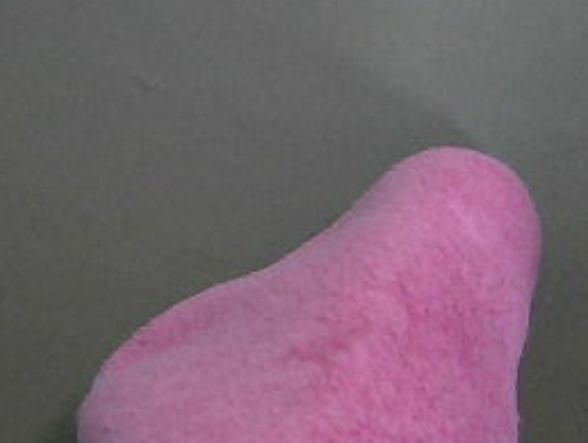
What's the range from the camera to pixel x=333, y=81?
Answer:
approx. 0.361 m
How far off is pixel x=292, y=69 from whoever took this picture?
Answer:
approx. 0.360 m
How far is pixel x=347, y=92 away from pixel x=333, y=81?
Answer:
approx. 0.006 m
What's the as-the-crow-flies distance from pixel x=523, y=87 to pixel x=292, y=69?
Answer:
approx. 0.078 m
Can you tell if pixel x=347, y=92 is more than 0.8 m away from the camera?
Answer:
no
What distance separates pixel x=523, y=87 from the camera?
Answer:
approx. 0.365 m
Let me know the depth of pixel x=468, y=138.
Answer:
approx. 0.364 m
